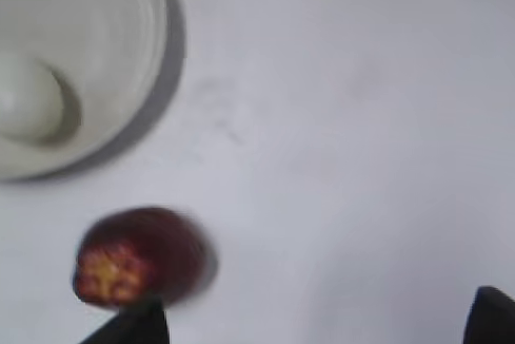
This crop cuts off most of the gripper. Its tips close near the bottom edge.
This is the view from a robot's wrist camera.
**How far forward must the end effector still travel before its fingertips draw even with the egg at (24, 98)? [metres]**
approximately 0.240 m

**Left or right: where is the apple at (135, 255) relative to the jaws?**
left

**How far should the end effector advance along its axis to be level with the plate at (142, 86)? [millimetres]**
approximately 252 mm

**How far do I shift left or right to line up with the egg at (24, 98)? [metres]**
left by 0.182 m

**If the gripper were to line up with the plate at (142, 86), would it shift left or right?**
left

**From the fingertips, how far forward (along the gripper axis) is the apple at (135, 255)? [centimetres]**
approximately 16.0 cm

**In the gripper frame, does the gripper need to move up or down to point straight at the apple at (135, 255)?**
down

